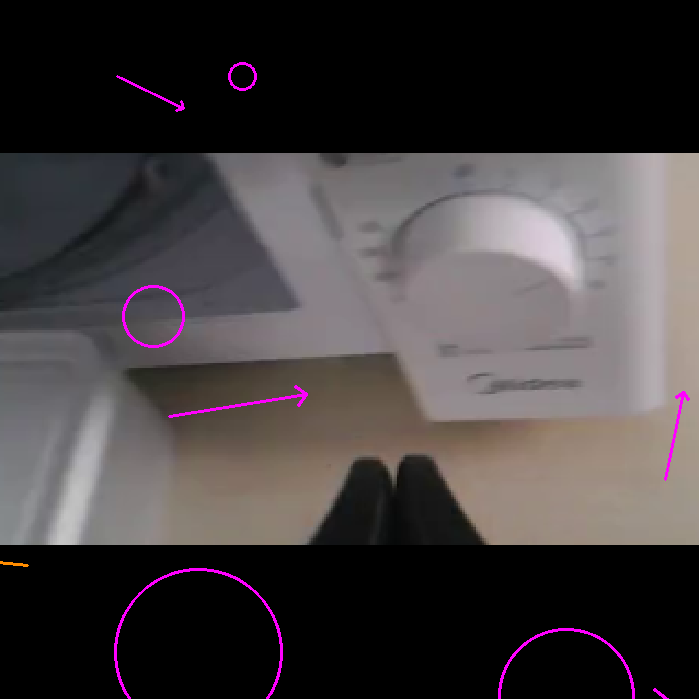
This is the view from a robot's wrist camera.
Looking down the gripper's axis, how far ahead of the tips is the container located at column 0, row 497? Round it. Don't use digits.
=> Twelve centimetres.
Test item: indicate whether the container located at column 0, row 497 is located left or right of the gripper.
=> Left.
